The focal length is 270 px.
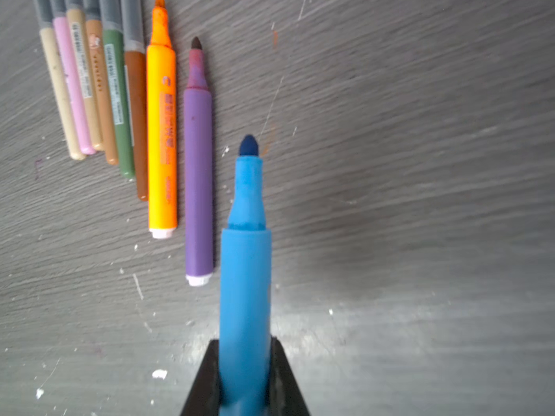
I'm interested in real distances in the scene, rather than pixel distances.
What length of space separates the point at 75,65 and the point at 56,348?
0.20 meters

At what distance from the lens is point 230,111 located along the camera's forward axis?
0.459 feet

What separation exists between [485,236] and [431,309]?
0.04 metres

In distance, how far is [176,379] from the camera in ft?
0.55

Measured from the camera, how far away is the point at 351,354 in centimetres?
14.0

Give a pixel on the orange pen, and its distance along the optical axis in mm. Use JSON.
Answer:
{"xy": [162, 126], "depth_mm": 135}

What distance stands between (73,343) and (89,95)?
6.83 inches

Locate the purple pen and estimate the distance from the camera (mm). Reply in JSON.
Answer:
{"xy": [198, 176], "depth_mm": 135}

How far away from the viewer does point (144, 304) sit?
16.8 centimetres

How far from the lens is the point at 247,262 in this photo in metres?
0.07

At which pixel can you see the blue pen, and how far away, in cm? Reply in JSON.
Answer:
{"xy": [245, 269], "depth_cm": 7.0}

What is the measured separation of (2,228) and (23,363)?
11.3 cm

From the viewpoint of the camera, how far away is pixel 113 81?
14.2 centimetres

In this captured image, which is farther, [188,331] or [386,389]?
[188,331]

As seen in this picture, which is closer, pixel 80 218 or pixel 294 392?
pixel 294 392

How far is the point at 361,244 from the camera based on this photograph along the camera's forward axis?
0.437 ft

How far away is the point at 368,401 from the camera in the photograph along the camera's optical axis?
0.463ft

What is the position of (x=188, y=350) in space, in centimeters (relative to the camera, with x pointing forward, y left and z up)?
(16.4, 5.7, -8.4)

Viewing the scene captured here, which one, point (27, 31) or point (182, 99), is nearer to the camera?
point (182, 99)

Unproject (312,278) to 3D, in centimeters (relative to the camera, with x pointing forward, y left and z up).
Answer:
(14.1, -1.7, -3.4)
